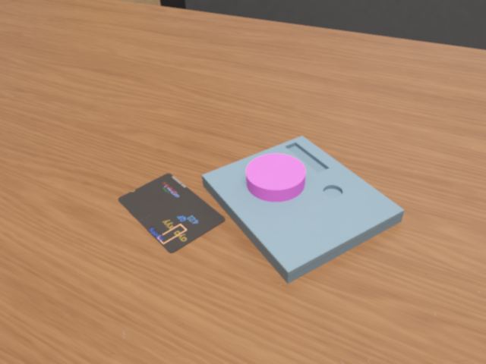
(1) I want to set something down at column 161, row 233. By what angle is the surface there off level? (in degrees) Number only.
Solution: 0
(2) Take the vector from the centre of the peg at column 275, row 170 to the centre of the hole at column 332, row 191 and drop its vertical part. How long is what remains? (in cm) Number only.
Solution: 4.8
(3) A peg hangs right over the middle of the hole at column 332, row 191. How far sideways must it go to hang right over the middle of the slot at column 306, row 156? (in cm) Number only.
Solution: 5.2
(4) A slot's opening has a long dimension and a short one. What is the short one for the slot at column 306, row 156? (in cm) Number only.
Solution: 1.3
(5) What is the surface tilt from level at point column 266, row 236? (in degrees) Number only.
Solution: 0
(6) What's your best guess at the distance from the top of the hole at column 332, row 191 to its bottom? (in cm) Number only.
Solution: 0.4
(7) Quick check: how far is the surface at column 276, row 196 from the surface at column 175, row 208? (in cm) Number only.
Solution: 8.6
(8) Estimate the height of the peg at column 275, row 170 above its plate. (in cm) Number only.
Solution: 1.3
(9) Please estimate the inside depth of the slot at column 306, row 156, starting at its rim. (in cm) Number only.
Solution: 0.4
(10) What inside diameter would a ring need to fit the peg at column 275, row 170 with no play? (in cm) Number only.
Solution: 4.9
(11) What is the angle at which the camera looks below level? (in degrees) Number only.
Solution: 39
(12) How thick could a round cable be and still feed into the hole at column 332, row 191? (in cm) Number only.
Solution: 1.6
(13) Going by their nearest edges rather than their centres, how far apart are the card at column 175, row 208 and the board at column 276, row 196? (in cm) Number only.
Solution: 0.4
